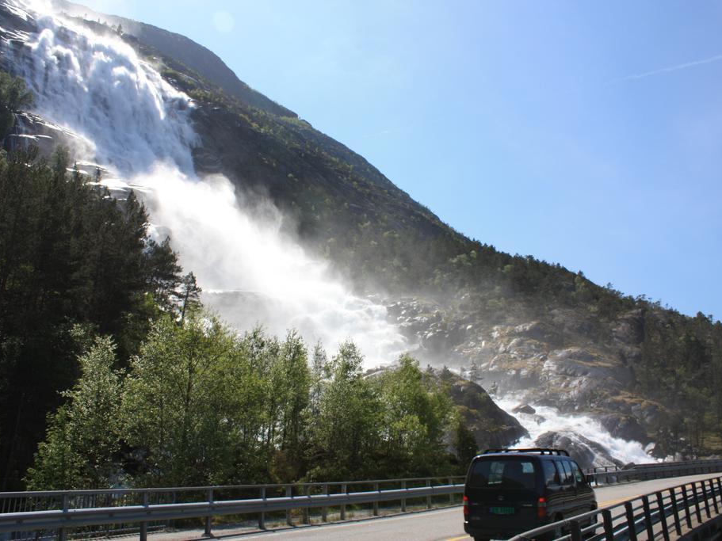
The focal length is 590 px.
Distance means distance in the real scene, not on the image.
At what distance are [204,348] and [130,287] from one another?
2263 centimetres

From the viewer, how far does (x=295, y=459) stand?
43099 millimetres

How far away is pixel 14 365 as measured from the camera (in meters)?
39.1

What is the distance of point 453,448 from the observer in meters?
61.2

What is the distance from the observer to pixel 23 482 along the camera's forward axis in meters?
38.1

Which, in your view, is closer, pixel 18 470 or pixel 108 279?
pixel 18 470

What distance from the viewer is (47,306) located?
146ft

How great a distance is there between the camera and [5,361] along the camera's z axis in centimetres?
3894

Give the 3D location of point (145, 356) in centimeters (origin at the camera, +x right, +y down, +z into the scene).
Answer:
(-1268, 504, 3429)

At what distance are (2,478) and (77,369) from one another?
8.04m

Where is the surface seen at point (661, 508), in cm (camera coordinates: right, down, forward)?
(754, 597, 1489)

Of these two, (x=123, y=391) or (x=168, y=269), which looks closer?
(x=123, y=391)

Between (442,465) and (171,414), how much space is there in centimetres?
2517

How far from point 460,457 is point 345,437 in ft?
55.3

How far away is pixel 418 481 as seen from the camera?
42.0 m

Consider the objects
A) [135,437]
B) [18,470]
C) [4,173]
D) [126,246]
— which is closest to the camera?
[135,437]

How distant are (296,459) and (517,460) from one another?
31.8 m

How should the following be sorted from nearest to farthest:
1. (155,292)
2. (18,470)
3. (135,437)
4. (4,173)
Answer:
(135,437) → (18,470) → (4,173) → (155,292)

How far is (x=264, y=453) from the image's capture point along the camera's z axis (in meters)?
35.3

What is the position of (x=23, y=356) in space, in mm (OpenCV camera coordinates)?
(-22952, 5822, 39461)

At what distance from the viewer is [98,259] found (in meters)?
52.7

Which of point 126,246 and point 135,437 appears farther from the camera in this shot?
point 126,246

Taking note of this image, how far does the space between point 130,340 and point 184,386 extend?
61.0ft
